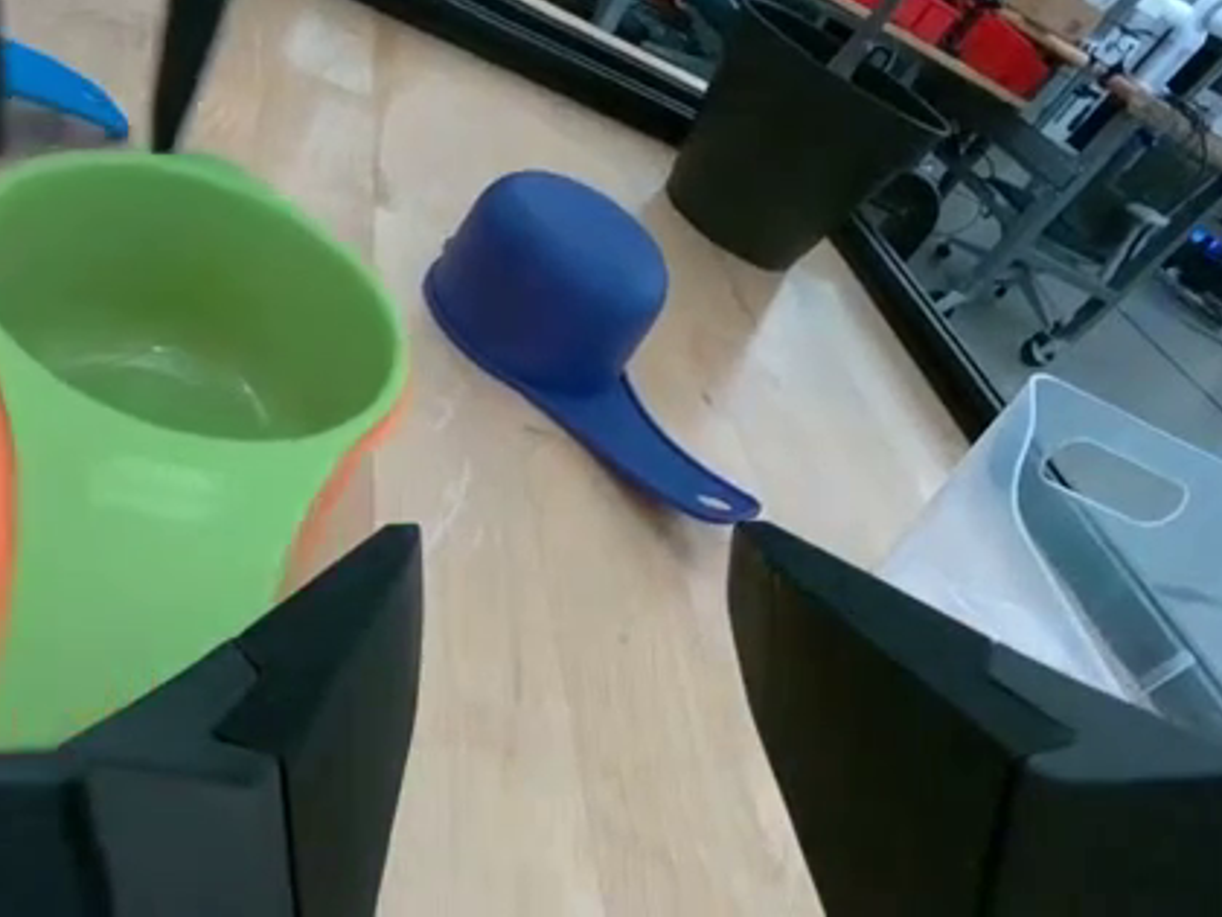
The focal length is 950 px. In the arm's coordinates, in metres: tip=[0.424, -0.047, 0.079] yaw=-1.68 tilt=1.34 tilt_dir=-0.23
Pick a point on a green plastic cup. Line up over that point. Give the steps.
Green plastic cup: at (181, 324)
Going straight down, the gripper lands at: (317, 896)
Offset right in the image: about -0.055 m
Offset up in the image: about 0.091 m
Image right, in the arm's axes = (cos(yaw), sin(yaw)) = (cos(-1.68), sin(-1.68)) = (-0.109, -0.994)
Image up, in the arm's axes = (-sin(yaw), cos(yaw)) = (0.994, -0.109)
Move = offset right * image right + offset up * image up = -0.055 * (-0.109, -0.994) + 0.091 * (0.994, -0.109) = (0.096, 0.045) m
Goal = tip + move = (0.424, -0.047) + (0.096, 0.045) = (0.520, -0.002) m
Length of the move = sqrt(0.096^2 + 0.045^2) = 0.106 m
Lined up before moving (within 0.02 m)? 0.106 >= 0.02, so no
